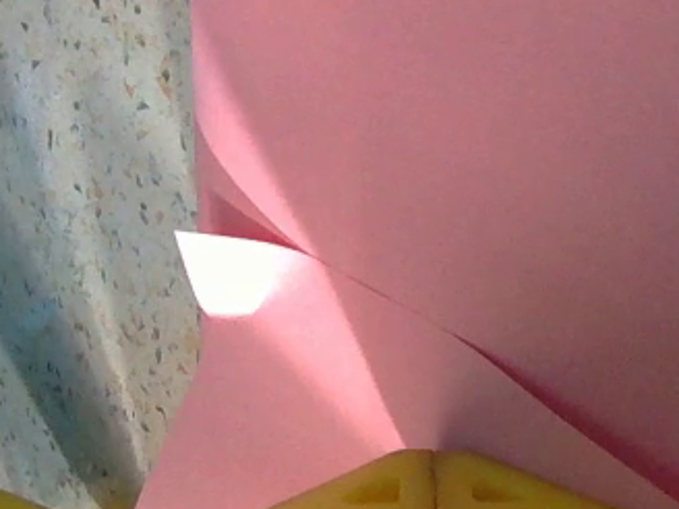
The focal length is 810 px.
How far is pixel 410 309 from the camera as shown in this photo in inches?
3.69

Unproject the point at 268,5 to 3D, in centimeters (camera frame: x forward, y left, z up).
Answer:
(10.0, 0.9, 3.1)

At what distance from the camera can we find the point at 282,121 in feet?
0.337

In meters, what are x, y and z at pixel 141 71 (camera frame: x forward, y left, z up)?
(0.128, 0.031, 0.029)

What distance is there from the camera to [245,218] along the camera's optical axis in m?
0.114

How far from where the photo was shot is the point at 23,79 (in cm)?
16.4

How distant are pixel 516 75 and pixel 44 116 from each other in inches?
4.43

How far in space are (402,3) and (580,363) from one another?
0.135ft

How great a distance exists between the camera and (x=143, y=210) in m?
0.138

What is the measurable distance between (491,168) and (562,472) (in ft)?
0.103

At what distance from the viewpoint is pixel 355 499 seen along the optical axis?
0.080m

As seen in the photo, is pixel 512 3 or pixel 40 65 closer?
pixel 512 3

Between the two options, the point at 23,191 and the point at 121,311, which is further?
the point at 23,191

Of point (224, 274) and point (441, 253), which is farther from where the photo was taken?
point (224, 274)

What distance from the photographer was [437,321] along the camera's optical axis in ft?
0.299

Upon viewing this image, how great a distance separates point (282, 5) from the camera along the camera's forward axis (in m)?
0.098

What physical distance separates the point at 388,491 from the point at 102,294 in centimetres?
9.0

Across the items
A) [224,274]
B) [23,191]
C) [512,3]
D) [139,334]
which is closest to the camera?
[512,3]

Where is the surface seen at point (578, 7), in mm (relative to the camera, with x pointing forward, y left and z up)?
(68, -21, 22)

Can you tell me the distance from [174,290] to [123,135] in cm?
2.7

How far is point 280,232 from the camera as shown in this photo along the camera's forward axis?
0.358ft

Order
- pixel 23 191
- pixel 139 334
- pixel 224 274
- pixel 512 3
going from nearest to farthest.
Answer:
pixel 512 3 → pixel 224 274 → pixel 139 334 → pixel 23 191

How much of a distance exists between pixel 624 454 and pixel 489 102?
3.6cm
